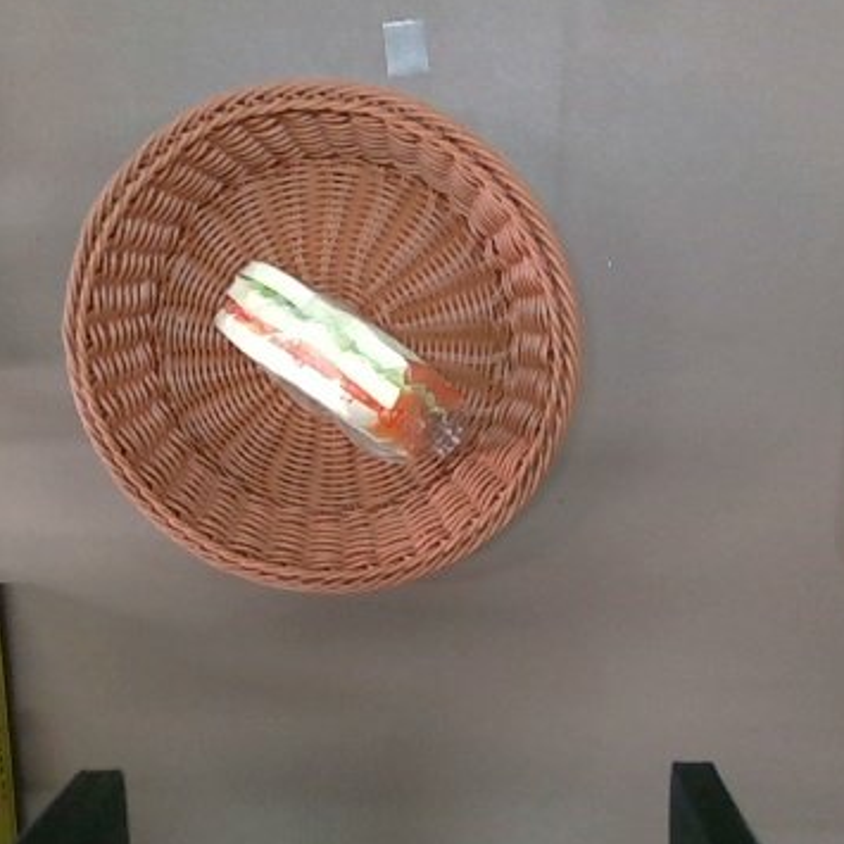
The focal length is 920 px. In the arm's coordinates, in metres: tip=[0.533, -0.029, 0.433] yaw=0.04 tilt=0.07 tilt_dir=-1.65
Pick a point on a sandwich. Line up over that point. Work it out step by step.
Sandwich: at (355, 374)
Going straight down, the gripper lands at: (440, 387)
Offset right in the picture ≈ -0.041 m
Offset up in the picture ≈ 0.015 m
Picture right, in the arm's axes = (cos(yaw), sin(yaw)) = (cos(0.04), sin(0.04)) = (0.999, 0.040)
Picture up, in the arm's axes = (-sin(yaw), cos(yaw)) = (-0.040, 0.999)
Move = offset right × picture right + offset up × picture up = -0.041 × (0.999, 0.040) + 0.015 × (-0.040, 0.999) = (-0.042, 0.013) m
New position = tip + move = (0.533, -0.029) + (-0.042, 0.013) = (0.491, -0.016) m
Length of the move = √((-0.042)² + 0.013²) = 0.044 m
Lined up before the move (within 0.02 m)? 0.044 ≥ 0.02, so no
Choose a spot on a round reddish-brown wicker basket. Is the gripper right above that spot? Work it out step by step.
Round reddish-brown wicker basket: at (345, 184)
Going straight down, the gripper lands at: (440, 387)
Offset right in the picture ≈ -0.056 m
Offset up in the picture ≈ 0.112 m
Picture right, in the arm's axes = (cos(yaw), sin(yaw)) = (cos(0.04), sin(0.04)) = (0.999, 0.040)
Picture up, in the arm's axes = (-sin(yaw), cos(yaw)) = (-0.040, 0.999)
Move = offset right × picture right + offset up × picture up = -0.056 × (0.999, 0.040) + 0.112 × (-0.040, 0.999) = (-0.060, 0.110) m
New position = tip + move = (0.533, -0.029) + (-0.060, 0.110) = (0.473, 0.081) m
Length of the move = √((-0.060)² + 0.110²) = 0.125 m
Lined up (within 0.02 m)? 0.125 ≥ 0.02, so no
